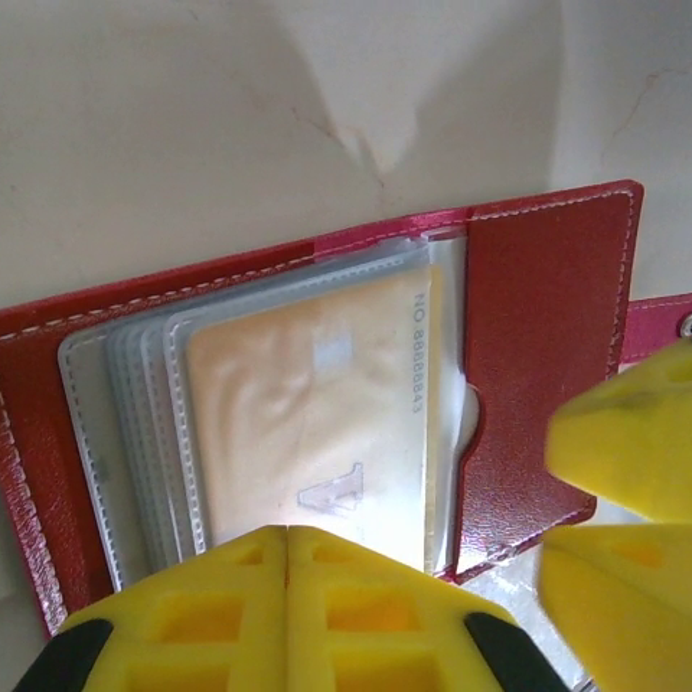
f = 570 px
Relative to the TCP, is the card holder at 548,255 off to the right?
yes
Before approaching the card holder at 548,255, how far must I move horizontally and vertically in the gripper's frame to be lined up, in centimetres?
6.6 centimetres to the right, then 3.1 centimetres up
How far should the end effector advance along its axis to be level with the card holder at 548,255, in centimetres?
7.0 centimetres
